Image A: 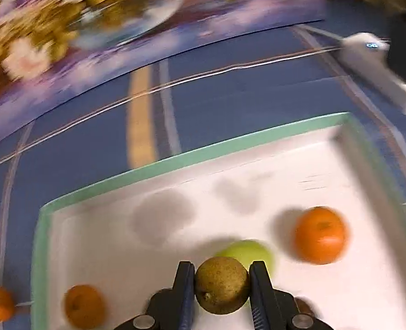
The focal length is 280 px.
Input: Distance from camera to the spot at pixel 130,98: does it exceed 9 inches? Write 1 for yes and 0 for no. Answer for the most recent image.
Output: 1
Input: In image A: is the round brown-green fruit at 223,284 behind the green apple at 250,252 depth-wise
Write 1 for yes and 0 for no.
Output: 0
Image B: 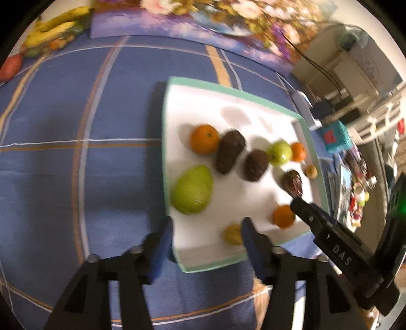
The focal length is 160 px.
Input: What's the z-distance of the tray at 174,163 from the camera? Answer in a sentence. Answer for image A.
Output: That's 9.0 inches.
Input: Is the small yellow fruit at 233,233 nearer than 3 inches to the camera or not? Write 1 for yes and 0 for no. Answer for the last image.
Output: 0
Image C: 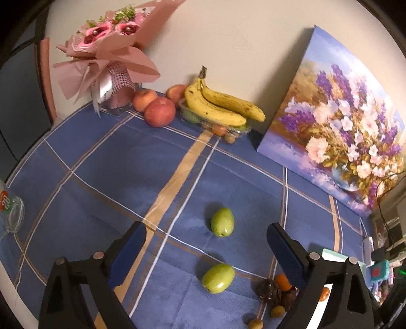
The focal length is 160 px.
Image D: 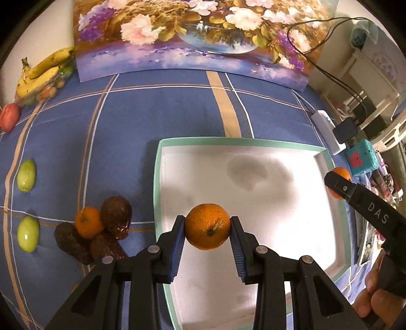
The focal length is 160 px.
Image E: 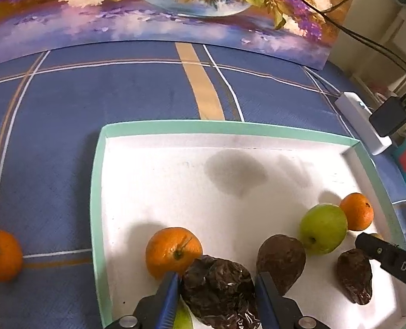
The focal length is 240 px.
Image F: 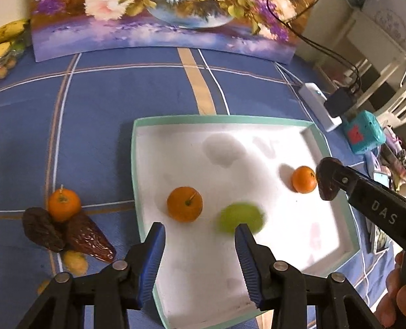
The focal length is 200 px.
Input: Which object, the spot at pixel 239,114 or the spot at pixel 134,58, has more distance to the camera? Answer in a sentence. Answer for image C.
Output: The spot at pixel 239,114 is farther.
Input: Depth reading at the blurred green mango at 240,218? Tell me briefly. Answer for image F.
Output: Looks like 7.8 inches.
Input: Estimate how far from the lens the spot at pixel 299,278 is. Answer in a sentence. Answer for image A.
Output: The depth is 6.7 inches.
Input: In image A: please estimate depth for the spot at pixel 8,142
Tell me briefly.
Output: Around 15.2 inches.
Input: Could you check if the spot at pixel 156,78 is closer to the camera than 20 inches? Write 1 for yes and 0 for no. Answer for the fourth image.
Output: 1
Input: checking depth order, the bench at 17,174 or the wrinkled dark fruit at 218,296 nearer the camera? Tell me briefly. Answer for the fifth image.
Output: The wrinkled dark fruit, by the look of it.
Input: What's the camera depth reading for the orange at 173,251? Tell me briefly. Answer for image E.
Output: Roughly 5.0 inches.
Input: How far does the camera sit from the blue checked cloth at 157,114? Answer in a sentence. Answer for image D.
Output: The depth is 8.2 inches.
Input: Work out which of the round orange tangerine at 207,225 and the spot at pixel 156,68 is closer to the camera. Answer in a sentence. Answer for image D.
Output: That's the round orange tangerine at 207,225.
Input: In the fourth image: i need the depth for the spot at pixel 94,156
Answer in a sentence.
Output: That's 6.6 inches.
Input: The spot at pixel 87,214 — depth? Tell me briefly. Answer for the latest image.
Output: 6.9 inches.
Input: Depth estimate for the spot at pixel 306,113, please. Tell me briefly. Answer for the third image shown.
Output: About 11.5 inches.
